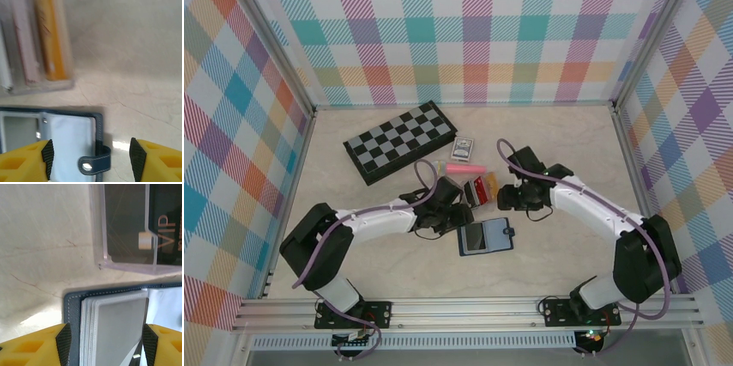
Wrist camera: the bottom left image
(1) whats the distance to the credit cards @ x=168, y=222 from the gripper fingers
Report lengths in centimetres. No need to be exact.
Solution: The gap is 8 cm.
